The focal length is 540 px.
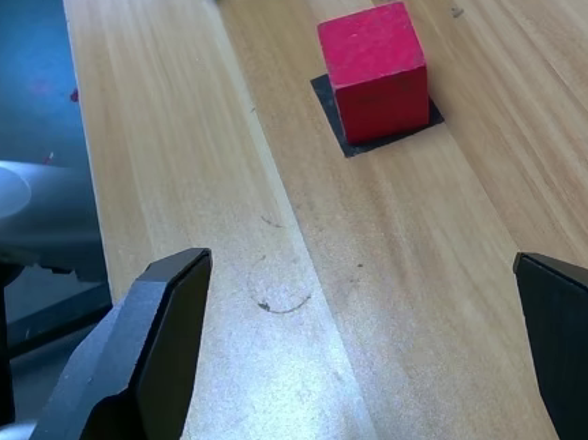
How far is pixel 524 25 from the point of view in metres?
0.26

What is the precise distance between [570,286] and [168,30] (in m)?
0.28

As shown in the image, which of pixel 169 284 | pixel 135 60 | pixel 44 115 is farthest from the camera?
pixel 44 115

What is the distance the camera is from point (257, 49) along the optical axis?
29.5 cm

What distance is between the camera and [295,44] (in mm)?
291

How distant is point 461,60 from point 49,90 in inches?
57.25

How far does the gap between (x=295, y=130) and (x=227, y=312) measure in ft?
0.31

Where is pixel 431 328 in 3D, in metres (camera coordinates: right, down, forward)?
(0.052, 0.041, 0.197)

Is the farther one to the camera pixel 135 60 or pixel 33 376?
pixel 33 376

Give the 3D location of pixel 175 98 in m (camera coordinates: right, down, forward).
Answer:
(-0.063, -0.065, 0.291)

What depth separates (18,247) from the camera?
0.46m

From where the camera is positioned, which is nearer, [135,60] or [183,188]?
[183,188]

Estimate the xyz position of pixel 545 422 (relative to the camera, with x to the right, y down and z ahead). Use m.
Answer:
(0.084, 0.068, 0.172)

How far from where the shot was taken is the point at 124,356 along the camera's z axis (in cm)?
8.6

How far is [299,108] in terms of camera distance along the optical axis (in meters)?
0.27

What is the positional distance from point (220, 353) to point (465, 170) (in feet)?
0.42

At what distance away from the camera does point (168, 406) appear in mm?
95

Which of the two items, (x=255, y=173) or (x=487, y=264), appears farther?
(x=255, y=173)

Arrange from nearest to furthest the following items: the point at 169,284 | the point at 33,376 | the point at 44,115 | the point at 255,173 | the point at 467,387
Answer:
the point at 169,284 → the point at 467,387 → the point at 255,173 → the point at 33,376 → the point at 44,115

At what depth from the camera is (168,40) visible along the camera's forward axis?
315mm

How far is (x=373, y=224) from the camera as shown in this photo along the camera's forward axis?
225 mm

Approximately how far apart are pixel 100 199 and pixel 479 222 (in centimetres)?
17.9

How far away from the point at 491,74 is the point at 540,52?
25mm
